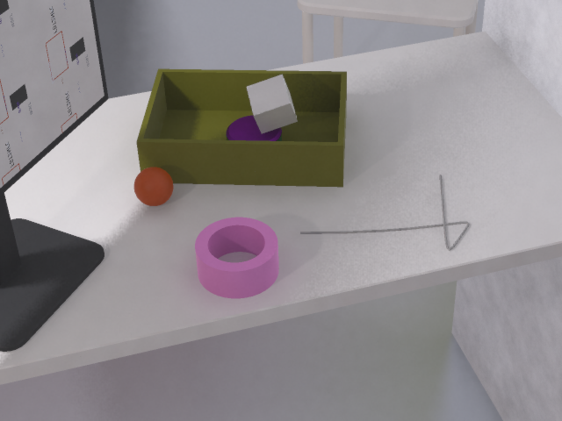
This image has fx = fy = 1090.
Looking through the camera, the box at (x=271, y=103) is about 1.62 meters away.
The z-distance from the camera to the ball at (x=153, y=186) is 1.55 meters.
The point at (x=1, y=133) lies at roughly 1.35 meters from the camera.
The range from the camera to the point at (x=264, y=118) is 1.63 meters.
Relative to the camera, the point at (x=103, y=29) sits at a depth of 3.55 meters.
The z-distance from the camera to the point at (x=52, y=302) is 1.42 meters.
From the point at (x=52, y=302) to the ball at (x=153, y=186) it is 0.23 meters.
